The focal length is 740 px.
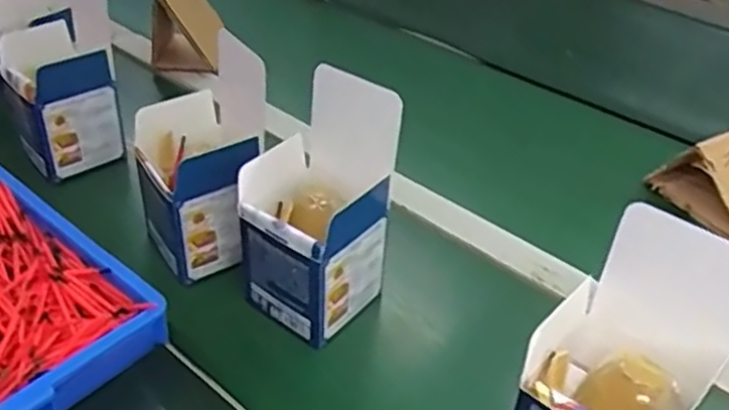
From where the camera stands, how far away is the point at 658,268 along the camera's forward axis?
0.441m

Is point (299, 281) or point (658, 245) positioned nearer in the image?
point (658, 245)

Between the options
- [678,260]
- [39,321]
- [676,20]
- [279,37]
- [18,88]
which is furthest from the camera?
[279,37]

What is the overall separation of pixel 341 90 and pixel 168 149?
7.30 inches

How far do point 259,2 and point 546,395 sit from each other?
0.920m

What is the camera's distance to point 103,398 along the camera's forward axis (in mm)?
510

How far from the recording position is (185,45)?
3.296 ft

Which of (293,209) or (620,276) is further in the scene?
(293,209)

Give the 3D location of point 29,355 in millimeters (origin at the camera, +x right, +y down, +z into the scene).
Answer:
(-227, 102, 489)

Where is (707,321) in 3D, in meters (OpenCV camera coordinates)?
(0.192, 0.065, 0.428)

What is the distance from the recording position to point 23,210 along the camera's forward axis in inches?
23.02

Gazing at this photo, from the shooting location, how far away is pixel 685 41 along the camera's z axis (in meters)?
0.979

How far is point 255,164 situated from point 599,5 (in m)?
0.610

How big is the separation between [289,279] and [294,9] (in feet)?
2.679

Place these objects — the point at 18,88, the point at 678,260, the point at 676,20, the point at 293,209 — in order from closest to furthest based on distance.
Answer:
the point at 678,260, the point at 293,209, the point at 18,88, the point at 676,20

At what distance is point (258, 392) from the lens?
0.614 m

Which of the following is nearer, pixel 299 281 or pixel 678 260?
pixel 678 260

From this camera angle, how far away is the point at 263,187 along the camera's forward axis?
1.828ft

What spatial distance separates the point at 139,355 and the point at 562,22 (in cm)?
67.9

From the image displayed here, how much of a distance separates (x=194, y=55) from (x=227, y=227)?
51.7 cm

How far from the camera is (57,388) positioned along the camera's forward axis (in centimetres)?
46.4

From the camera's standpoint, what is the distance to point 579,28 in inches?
37.51

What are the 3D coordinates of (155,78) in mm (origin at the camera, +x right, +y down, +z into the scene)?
(-256, -155, 889)
